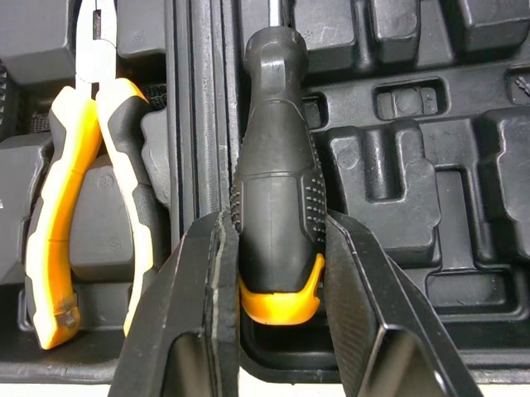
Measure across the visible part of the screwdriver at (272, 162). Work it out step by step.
Physical span ≈ 2.3 cm
Edge pixels: (238, 162), (319, 162)
Span in the image = 319 - 238 = 81 px
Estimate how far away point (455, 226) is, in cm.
11.3
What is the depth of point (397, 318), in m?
0.057
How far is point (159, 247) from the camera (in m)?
0.115
